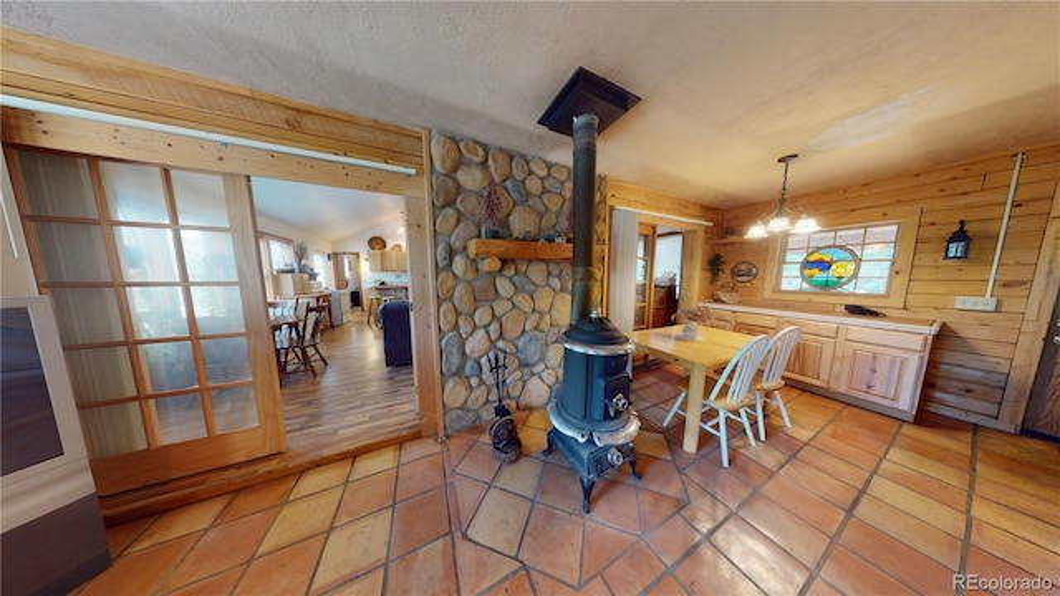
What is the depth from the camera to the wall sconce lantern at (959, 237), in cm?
227.7
